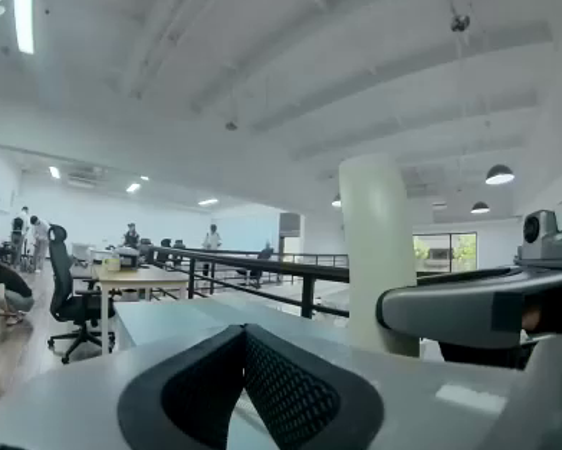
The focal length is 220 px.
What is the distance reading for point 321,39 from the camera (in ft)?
7.67

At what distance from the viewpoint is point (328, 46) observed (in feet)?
8.05

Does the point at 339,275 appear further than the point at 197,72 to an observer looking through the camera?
No

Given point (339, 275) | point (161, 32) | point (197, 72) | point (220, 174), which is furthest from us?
point (220, 174)

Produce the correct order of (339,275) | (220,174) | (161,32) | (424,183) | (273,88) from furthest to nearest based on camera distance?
1. (424,183)
2. (220,174)
3. (273,88)
4. (161,32)
5. (339,275)

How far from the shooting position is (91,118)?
2376 mm

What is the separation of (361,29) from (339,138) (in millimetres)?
2815

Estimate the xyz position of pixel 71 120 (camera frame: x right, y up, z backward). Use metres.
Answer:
(-3.140, 1.603, -2.142)

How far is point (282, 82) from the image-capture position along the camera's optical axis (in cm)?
318.5

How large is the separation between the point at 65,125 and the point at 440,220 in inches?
346.35

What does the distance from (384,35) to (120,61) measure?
11.940 ft

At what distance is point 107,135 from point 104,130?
0.11 m

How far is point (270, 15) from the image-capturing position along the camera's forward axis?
1.93 meters

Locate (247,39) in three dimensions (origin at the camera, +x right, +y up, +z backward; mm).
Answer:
(-348, 2432, -2260)

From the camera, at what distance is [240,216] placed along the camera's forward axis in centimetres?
620.6

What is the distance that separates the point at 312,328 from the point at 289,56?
3.33 metres

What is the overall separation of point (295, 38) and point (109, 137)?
3.17 m

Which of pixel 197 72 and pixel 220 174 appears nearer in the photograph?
pixel 197 72

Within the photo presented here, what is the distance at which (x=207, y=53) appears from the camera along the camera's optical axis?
239.4 cm

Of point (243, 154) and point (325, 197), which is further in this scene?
point (325, 197)

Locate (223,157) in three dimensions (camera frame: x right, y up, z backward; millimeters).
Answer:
(-1201, 1446, -4344)

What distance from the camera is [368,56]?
101.98 inches

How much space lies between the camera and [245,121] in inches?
169.82
